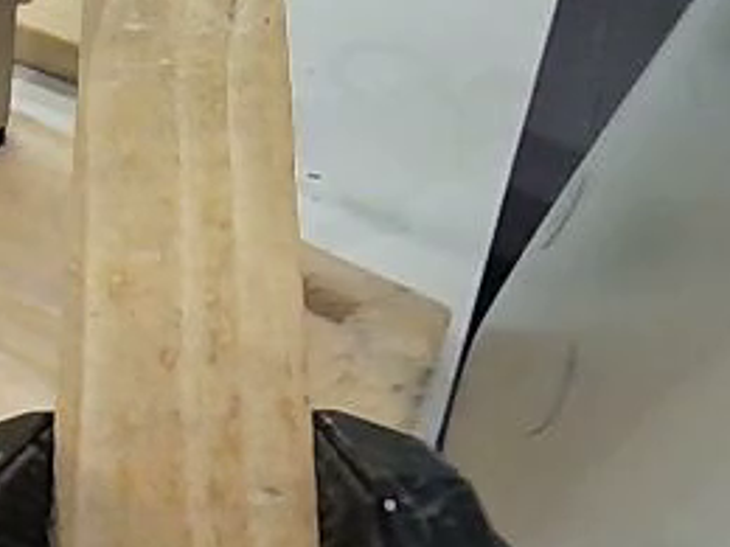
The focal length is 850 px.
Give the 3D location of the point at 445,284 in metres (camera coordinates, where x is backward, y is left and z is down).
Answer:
(-0.363, -0.032, 0.005)

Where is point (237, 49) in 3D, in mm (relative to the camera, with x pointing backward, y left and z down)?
(-132, 20, -33)

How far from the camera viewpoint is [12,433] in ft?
0.283

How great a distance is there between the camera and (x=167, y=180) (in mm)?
116

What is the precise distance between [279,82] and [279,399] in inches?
2.06

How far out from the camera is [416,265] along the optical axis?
0.366 m

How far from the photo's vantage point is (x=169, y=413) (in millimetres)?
95

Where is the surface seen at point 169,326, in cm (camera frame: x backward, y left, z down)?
(-10.2, 2.4, 0.6)

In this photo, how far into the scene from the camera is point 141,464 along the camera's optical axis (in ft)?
0.299

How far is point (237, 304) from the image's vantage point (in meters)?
0.106

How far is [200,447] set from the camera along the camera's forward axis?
94 mm

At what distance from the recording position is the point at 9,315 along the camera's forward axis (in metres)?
0.235

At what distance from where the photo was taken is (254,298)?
10.7 cm

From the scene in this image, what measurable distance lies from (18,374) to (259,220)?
138 mm
